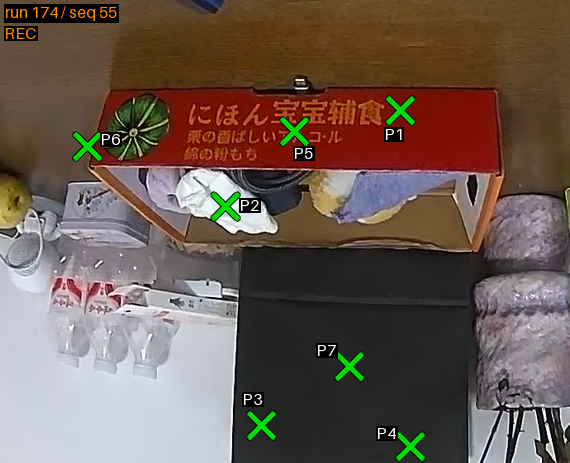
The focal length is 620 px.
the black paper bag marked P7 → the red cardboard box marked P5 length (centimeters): 29.7
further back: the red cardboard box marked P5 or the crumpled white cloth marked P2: crumpled white cloth
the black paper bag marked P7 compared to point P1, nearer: point P1
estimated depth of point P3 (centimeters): 64.4
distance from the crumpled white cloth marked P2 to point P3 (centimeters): 25.0
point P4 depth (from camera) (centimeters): 61.9
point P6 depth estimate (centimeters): 63.5
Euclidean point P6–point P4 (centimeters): 46.2
